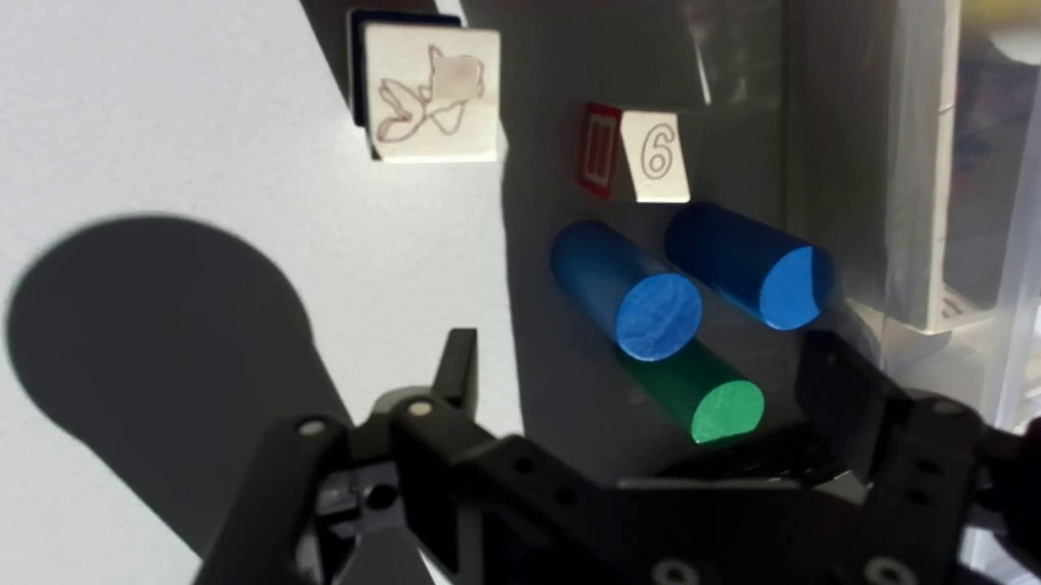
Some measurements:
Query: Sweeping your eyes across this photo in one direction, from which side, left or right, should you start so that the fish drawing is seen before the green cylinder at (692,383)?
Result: Left.
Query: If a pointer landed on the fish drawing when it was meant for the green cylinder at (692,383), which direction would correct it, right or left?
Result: Right.
